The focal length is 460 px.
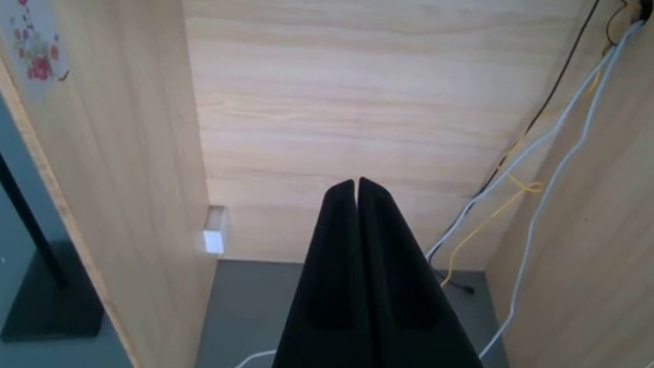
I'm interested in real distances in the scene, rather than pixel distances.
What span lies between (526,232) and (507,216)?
0.249ft

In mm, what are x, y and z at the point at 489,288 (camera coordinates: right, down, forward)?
(418, 272, 1187)

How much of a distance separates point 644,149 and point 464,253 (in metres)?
0.550

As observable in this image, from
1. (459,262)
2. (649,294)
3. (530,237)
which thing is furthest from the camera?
(459,262)

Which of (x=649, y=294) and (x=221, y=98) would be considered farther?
(x=221, y=98)

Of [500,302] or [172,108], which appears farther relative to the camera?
[500,302]

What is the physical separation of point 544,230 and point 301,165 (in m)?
0.527

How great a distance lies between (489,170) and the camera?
103.1 centimetres

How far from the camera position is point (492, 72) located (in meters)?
0.866

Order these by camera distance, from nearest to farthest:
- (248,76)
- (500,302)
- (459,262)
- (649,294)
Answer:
(649,294), (248,76), (500,302), (459,262)

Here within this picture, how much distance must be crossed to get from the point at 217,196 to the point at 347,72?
1.377 ft

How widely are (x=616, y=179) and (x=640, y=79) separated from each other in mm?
162

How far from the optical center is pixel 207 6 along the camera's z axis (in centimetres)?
77.1

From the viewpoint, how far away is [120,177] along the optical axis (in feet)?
1.790

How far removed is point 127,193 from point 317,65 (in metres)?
0.422

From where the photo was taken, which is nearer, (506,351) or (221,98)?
(221,98)

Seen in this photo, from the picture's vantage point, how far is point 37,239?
1.107 m

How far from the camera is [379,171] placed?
1028 millimetres

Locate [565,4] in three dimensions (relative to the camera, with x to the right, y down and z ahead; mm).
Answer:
(389, -290, 786)

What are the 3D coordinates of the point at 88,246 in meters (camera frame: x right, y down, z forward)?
(-0.244, 0.065, 0.474)

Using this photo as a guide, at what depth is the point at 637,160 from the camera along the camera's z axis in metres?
0.743

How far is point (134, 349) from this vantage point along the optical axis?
63.3 centimetres

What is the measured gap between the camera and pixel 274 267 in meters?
1.209
